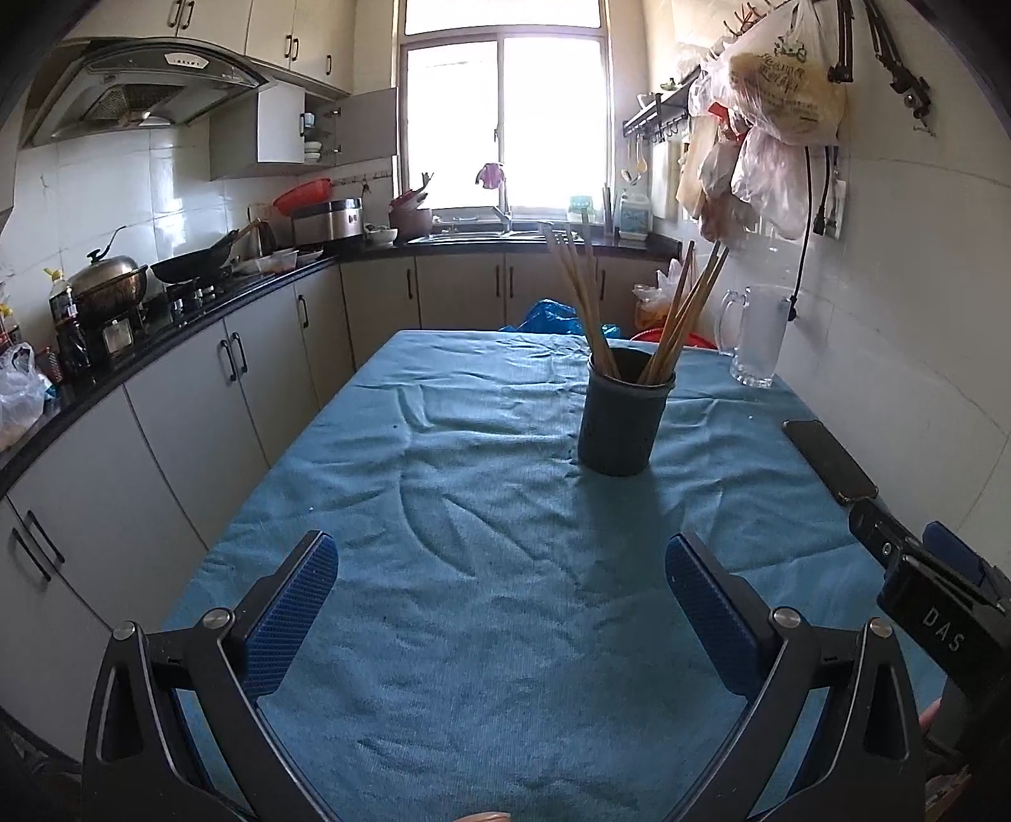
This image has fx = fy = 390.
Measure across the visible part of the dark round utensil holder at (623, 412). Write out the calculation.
Actual size ~ 12.5 cm
Edge pixels: (617, 476), (635, 349)
Apparent size = sqrt((635 - 617)**2 + (476 - 349)**2) = 128 px
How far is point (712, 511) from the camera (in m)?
0.312
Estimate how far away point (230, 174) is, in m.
1.114
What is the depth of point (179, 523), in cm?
70.9
